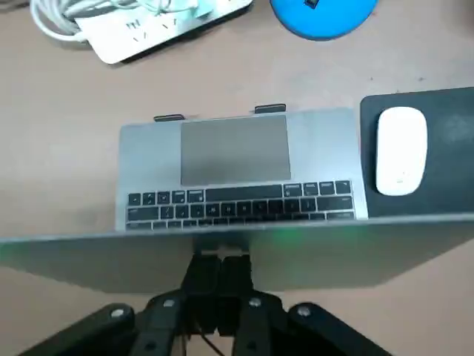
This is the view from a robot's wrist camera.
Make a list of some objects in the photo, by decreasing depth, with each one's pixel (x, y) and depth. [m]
1. black mouse pad: [447, 185], 0.376 m
2. blue round object: [311, 19], 0.353 m
3. white power strip: [118, 35], 0.352 m
4. silver laptop: [261, 169], 0.351 m
5. white computer mouse: [401, 134], 0.350 m

